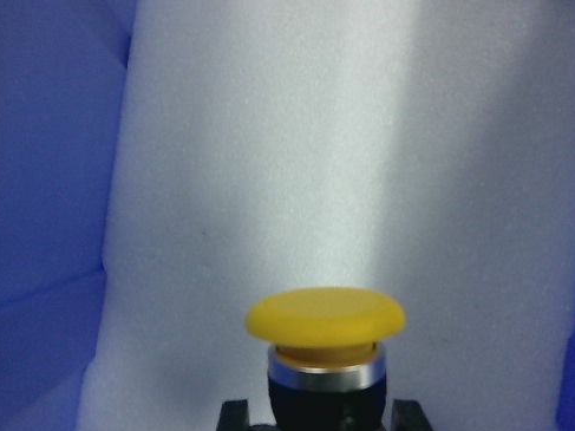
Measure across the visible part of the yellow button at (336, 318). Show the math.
Real size ≈ 4.6 cm
Edge pixels: (247, 318), (404, 318)
Apparent size = 404 − 247 = 157 px
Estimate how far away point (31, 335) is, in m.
0.141
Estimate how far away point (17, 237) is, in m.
0.128
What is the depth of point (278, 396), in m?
0.143
